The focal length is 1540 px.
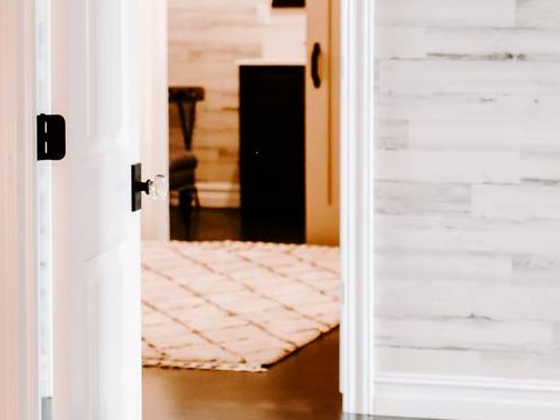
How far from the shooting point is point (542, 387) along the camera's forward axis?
528 centimetres

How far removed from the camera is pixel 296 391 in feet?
18.6

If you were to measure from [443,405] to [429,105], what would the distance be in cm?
104

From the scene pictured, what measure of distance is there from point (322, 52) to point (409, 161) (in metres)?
3.88

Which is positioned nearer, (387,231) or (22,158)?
(22,158)

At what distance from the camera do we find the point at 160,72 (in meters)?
9.72

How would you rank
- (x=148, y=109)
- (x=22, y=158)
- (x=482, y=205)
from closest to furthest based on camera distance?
(x=22, y=158)
(x=482, y=205)
(x=148, y=109)

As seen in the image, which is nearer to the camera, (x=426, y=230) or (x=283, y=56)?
(x=426, y=230)

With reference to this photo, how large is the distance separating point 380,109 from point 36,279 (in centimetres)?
270

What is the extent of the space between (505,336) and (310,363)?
3.53 feet

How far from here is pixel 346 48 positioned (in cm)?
530

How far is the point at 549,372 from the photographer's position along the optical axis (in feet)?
17.3

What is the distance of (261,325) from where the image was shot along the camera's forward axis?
22.6ft

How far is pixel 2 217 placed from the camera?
9.21ft

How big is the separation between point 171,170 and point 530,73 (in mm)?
5253

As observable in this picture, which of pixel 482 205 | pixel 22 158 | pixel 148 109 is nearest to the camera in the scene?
pixel 22 158

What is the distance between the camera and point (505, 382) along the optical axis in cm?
531

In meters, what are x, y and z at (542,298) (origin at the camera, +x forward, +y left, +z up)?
(5.29, -0.89, -0.30)

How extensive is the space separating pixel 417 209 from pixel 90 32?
2566 millimetres

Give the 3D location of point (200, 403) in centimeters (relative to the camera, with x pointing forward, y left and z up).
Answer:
(546, 28, -69)

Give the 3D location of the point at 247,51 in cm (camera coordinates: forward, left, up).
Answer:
(1116, 24, 115)

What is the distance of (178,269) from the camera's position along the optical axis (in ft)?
27.8

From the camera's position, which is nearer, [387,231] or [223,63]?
[387,231]
